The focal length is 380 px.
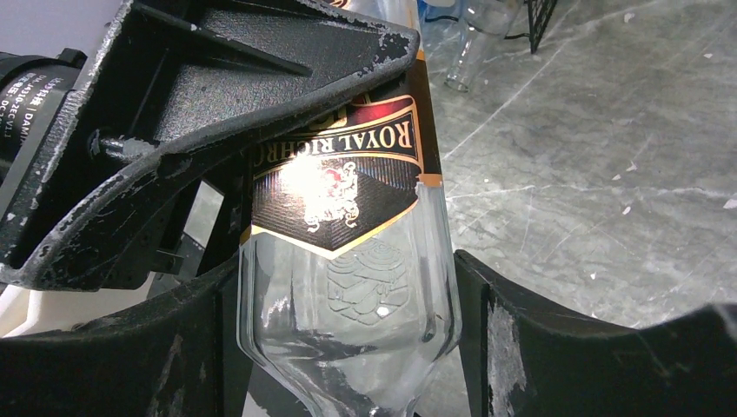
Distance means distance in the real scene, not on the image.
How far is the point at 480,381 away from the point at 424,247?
41mm

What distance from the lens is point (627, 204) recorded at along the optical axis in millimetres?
344

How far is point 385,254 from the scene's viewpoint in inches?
4.28

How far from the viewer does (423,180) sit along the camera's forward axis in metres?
0.12

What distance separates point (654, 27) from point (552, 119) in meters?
0.12

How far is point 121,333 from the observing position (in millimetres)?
64

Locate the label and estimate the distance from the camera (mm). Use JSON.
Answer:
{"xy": [335, 204], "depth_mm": 112}

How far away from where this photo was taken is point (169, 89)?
110 millimetres

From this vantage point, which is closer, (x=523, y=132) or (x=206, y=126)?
(x=206, y=126)

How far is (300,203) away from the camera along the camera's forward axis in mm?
113

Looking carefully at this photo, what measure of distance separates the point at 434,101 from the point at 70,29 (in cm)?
65.8

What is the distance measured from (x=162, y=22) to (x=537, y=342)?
4.78 inches

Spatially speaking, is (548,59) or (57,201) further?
(548,59)

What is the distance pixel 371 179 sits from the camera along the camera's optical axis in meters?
0.11

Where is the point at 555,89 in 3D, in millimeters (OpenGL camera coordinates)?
(183, 118, -379)

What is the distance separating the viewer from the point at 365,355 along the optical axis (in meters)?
0.10

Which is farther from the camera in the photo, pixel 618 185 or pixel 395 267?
pixel 618 185

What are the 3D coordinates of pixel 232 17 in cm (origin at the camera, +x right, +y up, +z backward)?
(-4.4, 5.8, -11.6)
